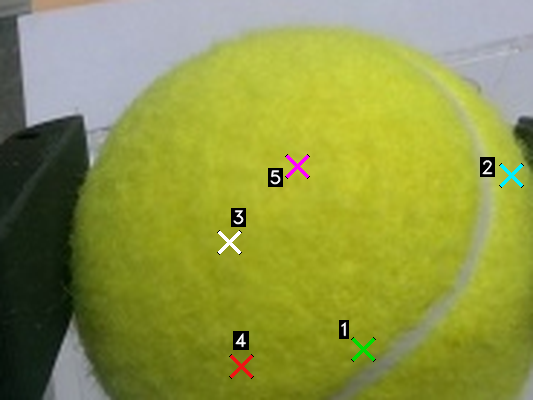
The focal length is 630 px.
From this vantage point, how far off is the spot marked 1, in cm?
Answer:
Estimated at 7.7 cm.
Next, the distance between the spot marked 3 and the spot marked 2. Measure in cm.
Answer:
They're about 4.2 cm apart.
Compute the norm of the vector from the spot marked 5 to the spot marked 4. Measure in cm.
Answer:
It's about 2.6 cm.
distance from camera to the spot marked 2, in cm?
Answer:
Estimated at 9.0 cm.
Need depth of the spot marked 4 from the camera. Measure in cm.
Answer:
Approximately 7.9 cm.
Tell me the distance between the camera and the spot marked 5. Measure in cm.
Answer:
8.0 cm, roughly.
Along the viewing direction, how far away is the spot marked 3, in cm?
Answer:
It's about 8.0 cm away.
